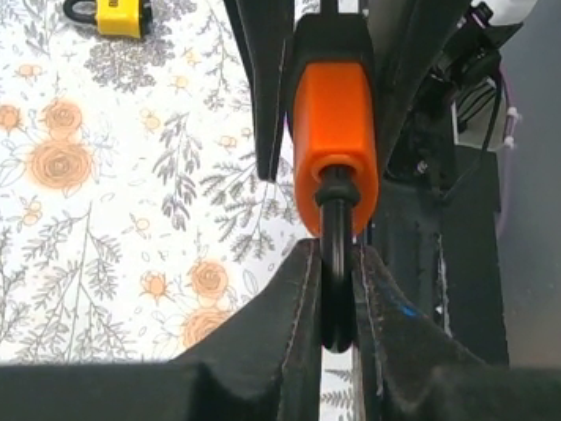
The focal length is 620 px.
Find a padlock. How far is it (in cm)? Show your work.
Location: (123, 7)
Endpoints: (63, 10), (152, 10)
Size in pixels = 152 - 63 = 89 px
Real size ≈ 7.2 cm
Depth = focal length × real size / size in pixels = 620 × 7.2 / 89 = 50.2 cm
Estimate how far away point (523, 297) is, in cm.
53.5
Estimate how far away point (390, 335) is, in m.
0.089
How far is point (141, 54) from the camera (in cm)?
52.7
